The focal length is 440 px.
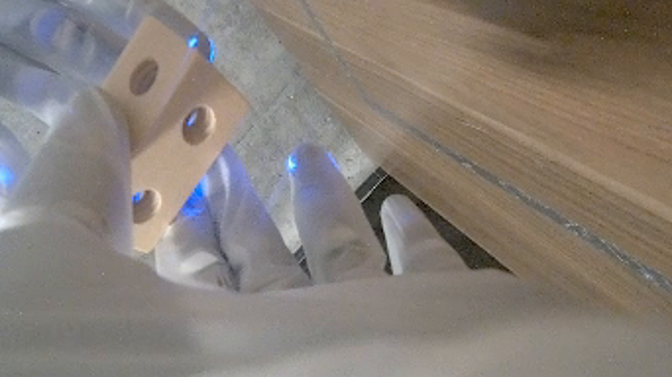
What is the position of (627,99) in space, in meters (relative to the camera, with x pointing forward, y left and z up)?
(0.190, -0.106, 0.029)

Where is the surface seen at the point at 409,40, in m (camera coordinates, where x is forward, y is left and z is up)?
(0.308, -0.043, 0.085)

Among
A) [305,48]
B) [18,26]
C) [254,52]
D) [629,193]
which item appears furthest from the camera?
[254,52]

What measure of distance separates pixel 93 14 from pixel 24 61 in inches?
1.28

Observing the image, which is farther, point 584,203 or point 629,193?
point 584,203

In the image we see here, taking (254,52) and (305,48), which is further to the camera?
(254,52)

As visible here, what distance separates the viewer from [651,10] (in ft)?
0.51

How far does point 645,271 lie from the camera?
287mm

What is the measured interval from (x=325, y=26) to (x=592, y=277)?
29.3 cm

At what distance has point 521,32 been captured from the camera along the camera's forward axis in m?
0.21

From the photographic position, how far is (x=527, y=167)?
1.014ft

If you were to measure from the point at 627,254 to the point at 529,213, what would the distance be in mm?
85

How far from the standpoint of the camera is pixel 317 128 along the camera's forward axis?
0.78 metres

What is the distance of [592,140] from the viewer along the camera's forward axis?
0.23 meters

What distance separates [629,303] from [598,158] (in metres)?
0.16

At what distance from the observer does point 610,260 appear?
317mm

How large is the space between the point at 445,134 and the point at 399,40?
9.8 centimetres

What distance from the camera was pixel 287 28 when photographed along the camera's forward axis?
0.55 m

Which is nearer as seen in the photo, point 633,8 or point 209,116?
point 209,116

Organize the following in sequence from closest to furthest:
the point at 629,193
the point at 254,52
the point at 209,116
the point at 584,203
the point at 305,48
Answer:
the point at 209,116, the point at 629,193, the point at 584,203, the point at 305,48, the point at 254,52

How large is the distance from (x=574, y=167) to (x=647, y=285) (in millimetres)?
100

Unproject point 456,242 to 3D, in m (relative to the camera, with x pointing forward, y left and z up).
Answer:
(0.653, -0.164, -0.074)

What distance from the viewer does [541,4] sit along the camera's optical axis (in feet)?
0.62
